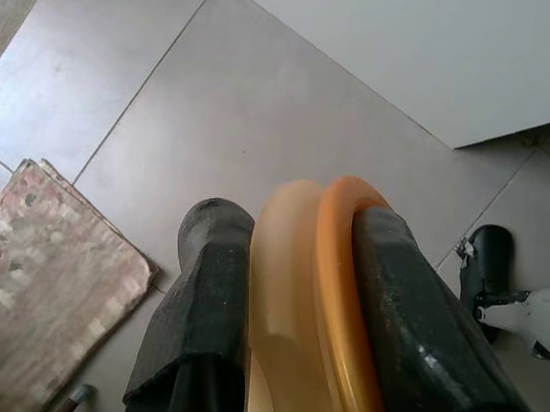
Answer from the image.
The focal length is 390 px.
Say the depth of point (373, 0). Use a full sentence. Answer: Point (373, 0) has a depth from the camera of 39.6 cm.
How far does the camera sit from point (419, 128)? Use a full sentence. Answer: The camera is separated from point (419, 128) by 64.4 cm.
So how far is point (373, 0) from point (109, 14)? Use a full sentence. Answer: The actual distance between point (373, 0) and point (109, 14) is close to 51.0 cm.
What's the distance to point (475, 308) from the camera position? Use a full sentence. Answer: The depth at point (475, 308) is 62.8 cm.
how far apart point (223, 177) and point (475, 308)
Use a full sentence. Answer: The Euclidean distance from point (223, 177) to point (475, 308) measures 47.3 cm.
